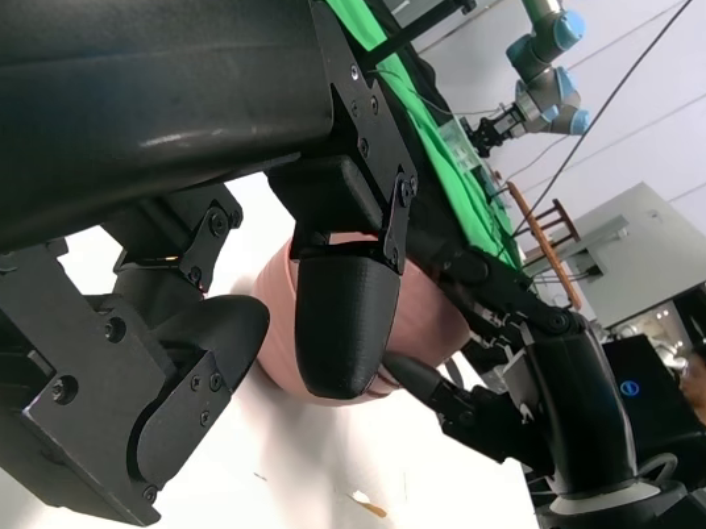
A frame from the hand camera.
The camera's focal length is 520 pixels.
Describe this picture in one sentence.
Black robotic fingers are seen up close around a pink object on a white surface, with another black robot hand, a green strip and a robot arm in the room beyond.
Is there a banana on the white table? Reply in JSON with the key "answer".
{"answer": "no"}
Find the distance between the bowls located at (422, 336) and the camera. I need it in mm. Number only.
297
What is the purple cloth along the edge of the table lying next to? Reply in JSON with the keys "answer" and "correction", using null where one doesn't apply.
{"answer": null, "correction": "The cloth-like strip is bright green, not purple."}
